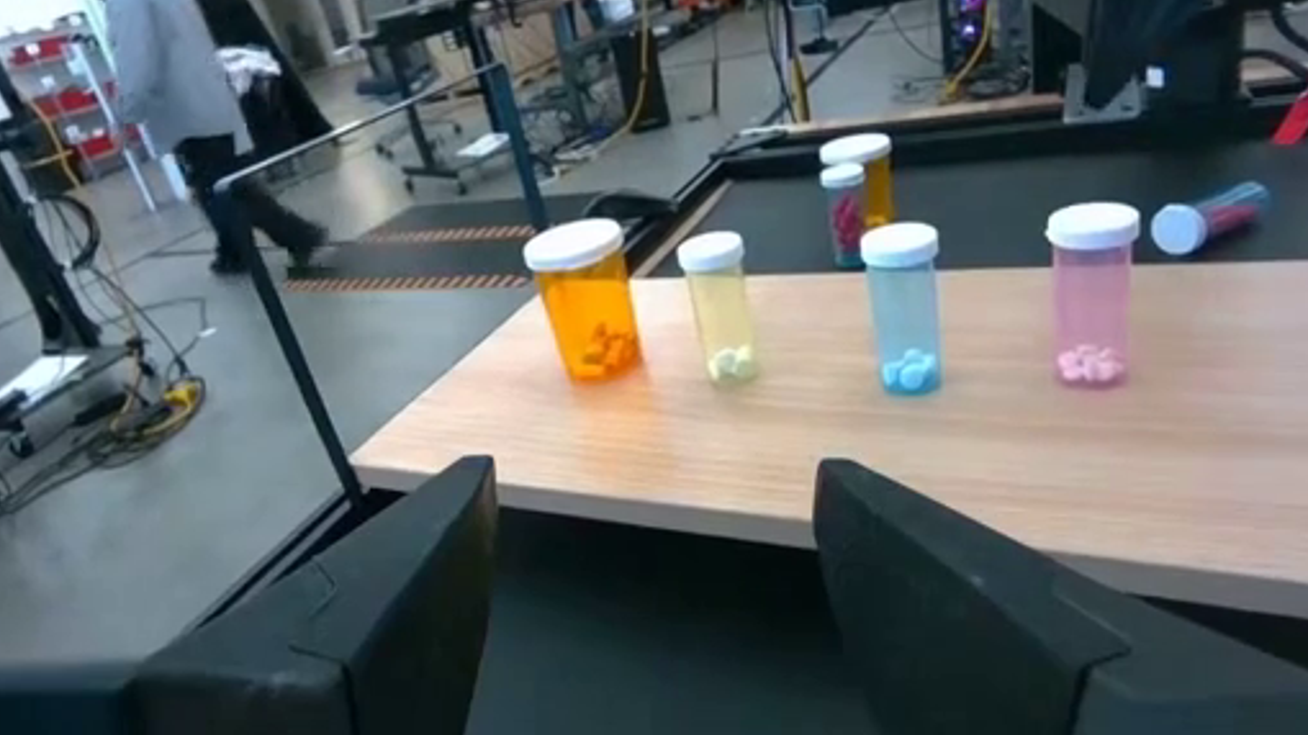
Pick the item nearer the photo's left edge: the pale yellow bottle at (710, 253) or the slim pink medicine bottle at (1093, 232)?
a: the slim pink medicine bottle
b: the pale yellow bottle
b
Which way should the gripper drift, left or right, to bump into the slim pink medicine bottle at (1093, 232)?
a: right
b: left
a
